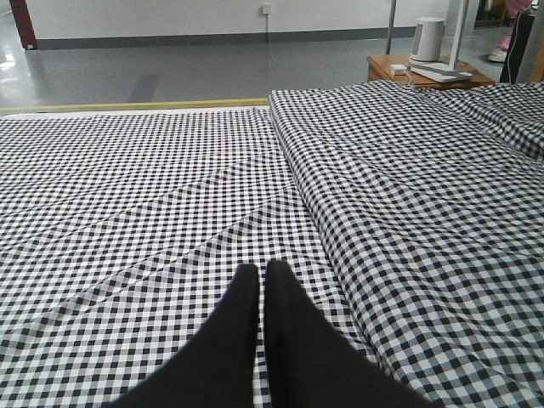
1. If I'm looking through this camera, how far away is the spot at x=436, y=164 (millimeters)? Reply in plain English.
The depth is 915 mm.
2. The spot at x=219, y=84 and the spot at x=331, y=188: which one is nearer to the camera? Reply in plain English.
I'd say the spot at x=331, y=188.
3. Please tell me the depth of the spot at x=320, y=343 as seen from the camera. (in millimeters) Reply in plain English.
That's 77 mm.
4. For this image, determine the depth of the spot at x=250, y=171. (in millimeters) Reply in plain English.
Close to 1098 mm.
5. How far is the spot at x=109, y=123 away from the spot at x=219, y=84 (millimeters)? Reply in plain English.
The distance is about 2188 mm.
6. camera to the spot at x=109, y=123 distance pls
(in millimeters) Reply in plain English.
Somewhere near 1410 mm.
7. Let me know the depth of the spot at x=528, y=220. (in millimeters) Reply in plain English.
The spot at x=528, y=220 sits about 713 mm away.
